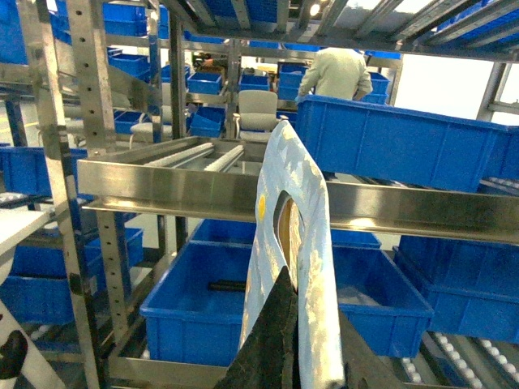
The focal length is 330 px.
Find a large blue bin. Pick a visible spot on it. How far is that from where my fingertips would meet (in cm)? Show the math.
Where the fingertips would meet: pixel (295, 274), depth ≈ 10.1 cm
Large blue bin: pixel (383, 142), depth ≈ 75.9 cm
Ahead = object depth - fingertip depth = 75.9 - 10.1 = 65.8 cm
Right of the fingertips ≈ 26.4 cm
Down from the fingertips ≈ -16.1 cm
Straight-line distance = sqrt(ahead^2 + right^2 + down^2) = sqrt(65.8^2 + 26.4^2 + (-16.1)^2) = 72.7 cm
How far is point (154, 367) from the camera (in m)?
0.867
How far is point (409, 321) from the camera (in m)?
0.952
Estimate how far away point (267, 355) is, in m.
0.064
